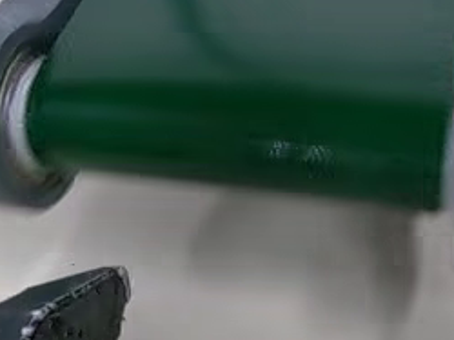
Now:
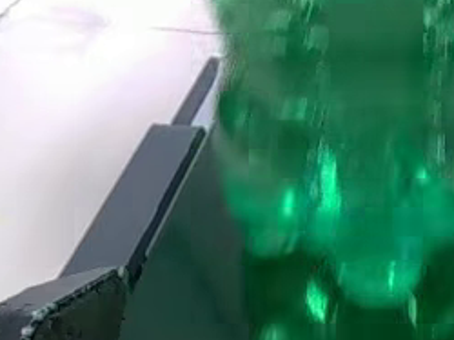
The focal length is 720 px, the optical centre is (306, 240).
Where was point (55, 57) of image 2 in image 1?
out of view
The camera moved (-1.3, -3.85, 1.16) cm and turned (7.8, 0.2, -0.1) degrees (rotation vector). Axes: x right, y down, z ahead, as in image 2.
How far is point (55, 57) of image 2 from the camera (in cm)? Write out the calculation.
Match in image 1: out of view, so can't triangulate
Depth ≈ 36.5 cm
